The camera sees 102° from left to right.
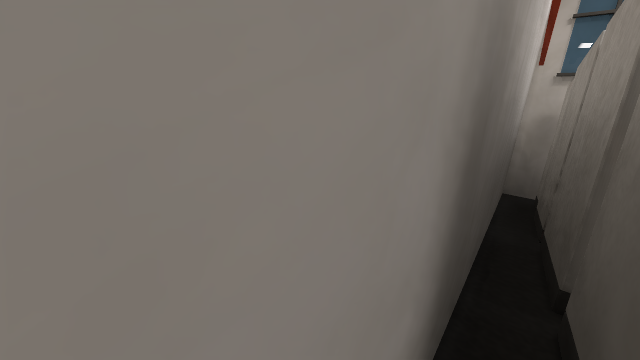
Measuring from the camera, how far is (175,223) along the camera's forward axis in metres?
0.115

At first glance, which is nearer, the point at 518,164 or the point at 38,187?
the point at 38,187

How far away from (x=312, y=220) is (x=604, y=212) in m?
1.651

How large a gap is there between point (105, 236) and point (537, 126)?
6.797 metres

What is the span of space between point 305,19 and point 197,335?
181 millimetres

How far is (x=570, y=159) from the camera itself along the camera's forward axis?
2297mm

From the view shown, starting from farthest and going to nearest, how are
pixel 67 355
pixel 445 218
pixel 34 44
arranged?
pixel 445 218
pixel 67 355
pixel 34 44

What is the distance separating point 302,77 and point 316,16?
0.120 feet

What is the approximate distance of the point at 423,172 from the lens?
41.0cm

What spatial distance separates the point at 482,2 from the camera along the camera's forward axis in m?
0.482

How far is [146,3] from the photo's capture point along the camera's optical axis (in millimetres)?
90

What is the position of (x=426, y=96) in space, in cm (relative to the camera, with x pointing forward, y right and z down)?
(34.4, 14.0, -11.0)

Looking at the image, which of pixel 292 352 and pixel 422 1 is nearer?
pixel 292 352

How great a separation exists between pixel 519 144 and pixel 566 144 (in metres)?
3.106

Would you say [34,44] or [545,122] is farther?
[545,122]

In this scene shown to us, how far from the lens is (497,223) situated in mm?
3358

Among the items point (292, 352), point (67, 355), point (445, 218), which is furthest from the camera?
point (445, 218)

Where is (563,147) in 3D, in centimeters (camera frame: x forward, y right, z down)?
(285.0, 264.6, -35.3)

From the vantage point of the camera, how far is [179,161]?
0.110 m

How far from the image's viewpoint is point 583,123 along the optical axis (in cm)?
215.7

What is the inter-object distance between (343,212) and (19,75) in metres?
0.199

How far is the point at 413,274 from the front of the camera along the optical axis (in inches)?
19.89

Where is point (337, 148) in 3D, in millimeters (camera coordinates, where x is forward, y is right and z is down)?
(203, 14, -24)
